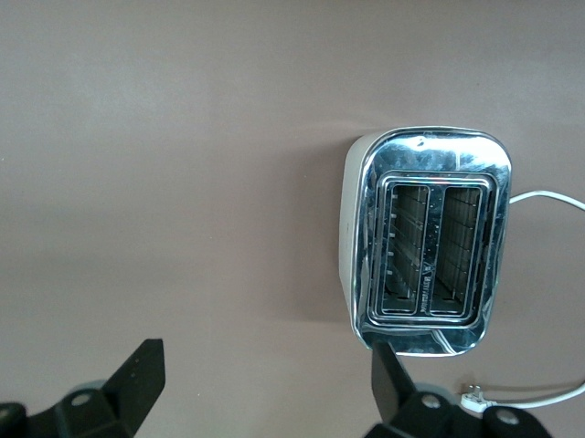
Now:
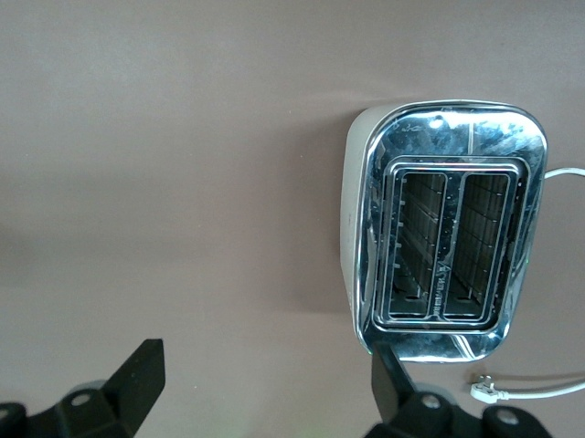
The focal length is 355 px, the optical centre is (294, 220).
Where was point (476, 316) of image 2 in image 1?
[459, 312]
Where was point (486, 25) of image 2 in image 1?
[464, 68]
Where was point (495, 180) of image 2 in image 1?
[471, 194]
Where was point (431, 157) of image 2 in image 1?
[416, 172]
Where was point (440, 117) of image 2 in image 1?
[422, 139]
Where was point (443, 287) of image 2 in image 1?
[429, 285]
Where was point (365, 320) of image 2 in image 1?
[361, 316]
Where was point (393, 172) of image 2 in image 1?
[385, 184]
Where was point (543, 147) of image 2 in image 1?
[508, 165]
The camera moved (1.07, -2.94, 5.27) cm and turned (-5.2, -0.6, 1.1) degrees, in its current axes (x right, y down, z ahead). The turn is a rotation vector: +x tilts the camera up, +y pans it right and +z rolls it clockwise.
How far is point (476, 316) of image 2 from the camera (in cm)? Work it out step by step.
Match in image 1: (459, 312)
Lens distortion: small
Without the rotation = (459, 312) rotated by (5.2, 0.6, -1.1) degrees = (462, 276)
Disparity in y = 276 - 316 = -40 px
Pixels from centre = 276 - 220 = 56 px
Depth = (focal length * move down - pixels from centre * move ahead) / disparity = (355 * (-2.94) - 56 * 5.27) / (-40) = (-1043.7 - 295.12) / (-40) = -1338.82 / (-40) = 33.5 cm
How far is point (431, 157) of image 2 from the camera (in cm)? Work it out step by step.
Match in image 1: (416, 172)
Lens distortion: small
Without the rotation = (416, 172) rotated by (5.2, 0.6, -1.1) degrees = (421, 136)
Disparity in y = 136 - 157 = -21 px
Pixels from centre = 136 - 220 = -84 px
Depth = (focal length * move down - pixels from centre * move ahead) / disparity = (355 * (-2.94) - (-84) * 5.27) / (-21) = (-1043.7 - (-442.68)) / (-21) = -601.02 / (-21) = 28.6 cm
